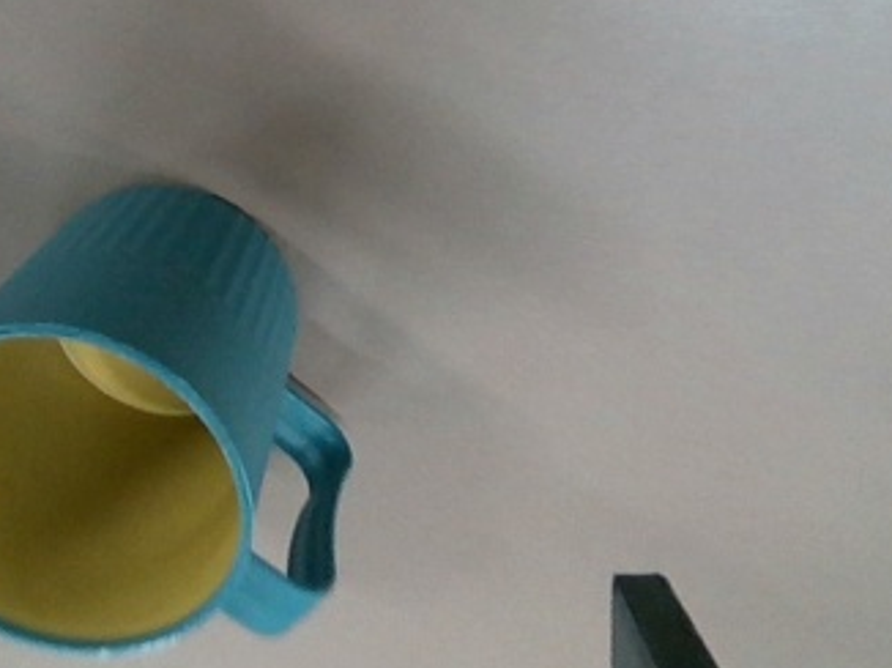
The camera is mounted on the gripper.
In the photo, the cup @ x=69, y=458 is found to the left of the gripper.
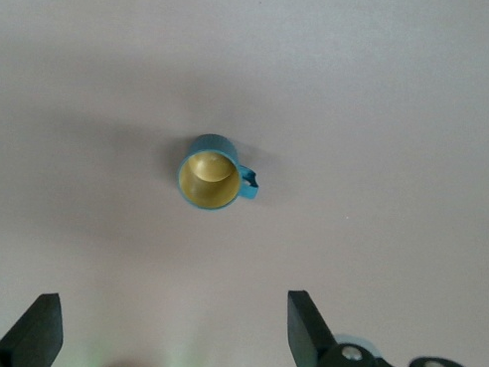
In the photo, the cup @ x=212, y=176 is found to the right of the gripper.
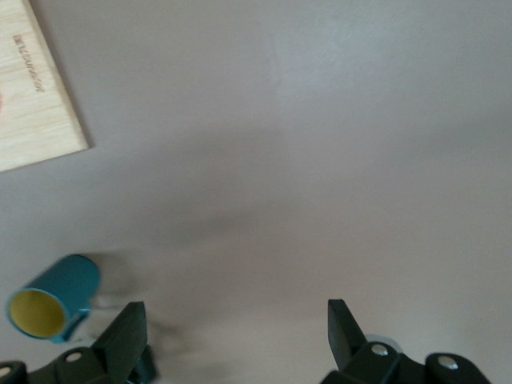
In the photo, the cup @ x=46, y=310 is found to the left of the gripper.
